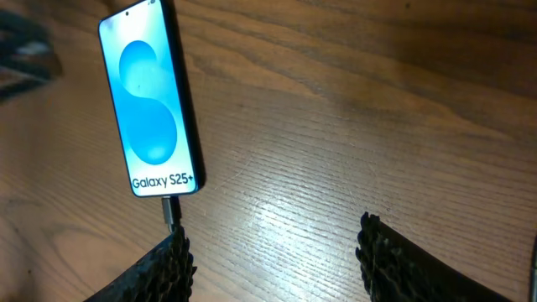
**my fingertips and the phone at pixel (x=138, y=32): how far apart in millimetres?**
199 millimetres.

